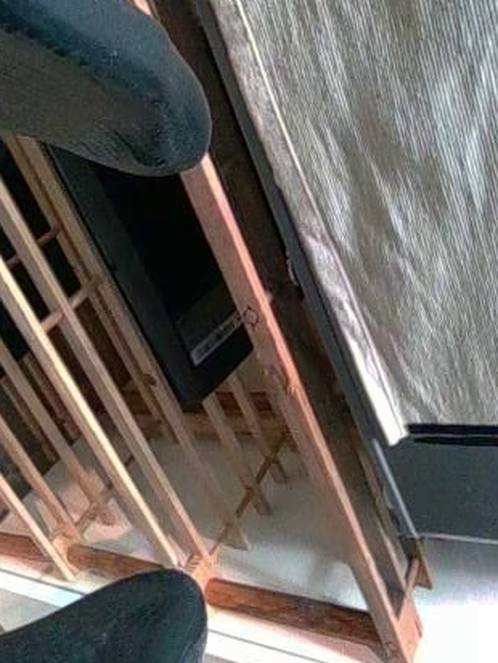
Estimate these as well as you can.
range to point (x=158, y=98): 0.077 m.
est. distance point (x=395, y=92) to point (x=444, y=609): 0.404 m.
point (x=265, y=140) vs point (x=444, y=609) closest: Point (x=265, y=140).
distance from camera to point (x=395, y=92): 0.246 m.
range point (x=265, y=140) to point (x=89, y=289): 0.279 m.
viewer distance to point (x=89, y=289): 0.527 m.
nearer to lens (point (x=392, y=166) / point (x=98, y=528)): Point (x=392, y=166).
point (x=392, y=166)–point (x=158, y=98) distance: 0.202 m.
